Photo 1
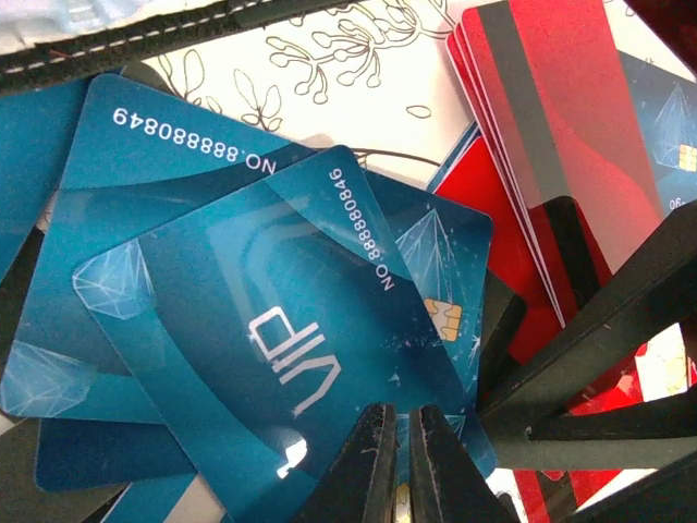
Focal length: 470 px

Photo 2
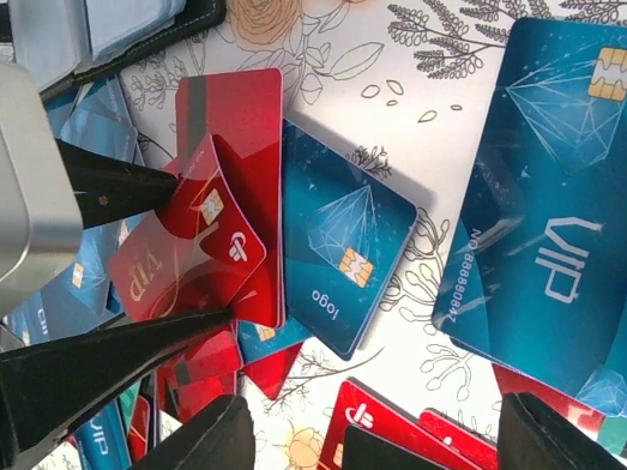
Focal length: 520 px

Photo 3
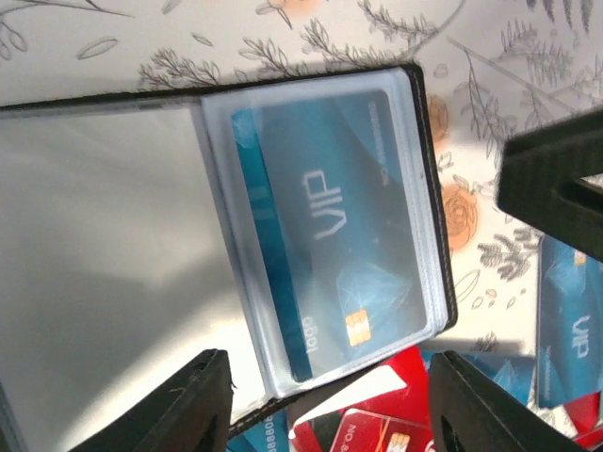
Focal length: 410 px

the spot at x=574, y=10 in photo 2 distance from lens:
116 mm
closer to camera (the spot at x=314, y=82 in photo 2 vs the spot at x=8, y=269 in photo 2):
The spot at x=8, y=269 in photo 2
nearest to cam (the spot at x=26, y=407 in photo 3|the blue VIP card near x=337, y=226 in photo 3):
The spot at x=26, y=407 in photo 3
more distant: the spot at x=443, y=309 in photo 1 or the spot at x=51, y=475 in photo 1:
The spot at x=443, y=309 in photo 1
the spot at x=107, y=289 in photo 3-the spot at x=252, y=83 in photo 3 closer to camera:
The spot at x=107, y=289 in photo 3
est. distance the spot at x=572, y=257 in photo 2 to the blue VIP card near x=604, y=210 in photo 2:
13 mm
